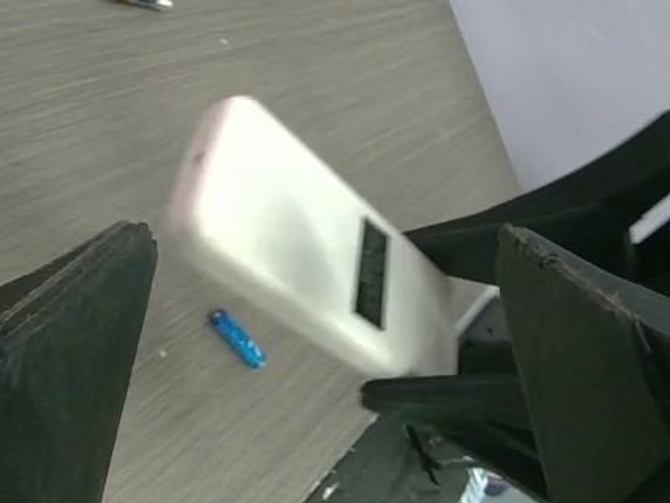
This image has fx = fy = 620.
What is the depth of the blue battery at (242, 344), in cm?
38.8
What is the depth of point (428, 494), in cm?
45.8
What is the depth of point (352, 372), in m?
0.436
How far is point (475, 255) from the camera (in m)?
0.240
